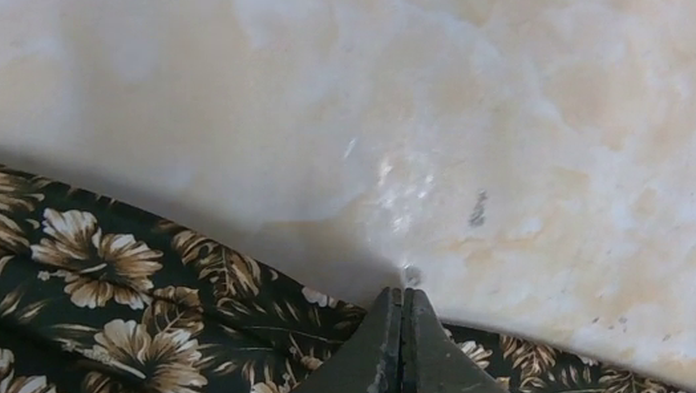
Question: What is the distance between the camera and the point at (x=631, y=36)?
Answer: 15.7 centimeters

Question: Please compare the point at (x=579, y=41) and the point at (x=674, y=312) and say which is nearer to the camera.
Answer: the point at (x=579, y=41)

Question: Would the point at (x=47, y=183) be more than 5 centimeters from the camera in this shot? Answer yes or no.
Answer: yes

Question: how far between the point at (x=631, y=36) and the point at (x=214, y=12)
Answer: 11.2 centimeters

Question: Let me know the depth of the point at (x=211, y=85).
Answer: 13.0 centimeters

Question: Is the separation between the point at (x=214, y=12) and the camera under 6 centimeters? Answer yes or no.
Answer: no

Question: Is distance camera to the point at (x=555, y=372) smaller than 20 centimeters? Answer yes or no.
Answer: yes

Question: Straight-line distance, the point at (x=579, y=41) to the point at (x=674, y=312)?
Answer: 9.8 centimeters

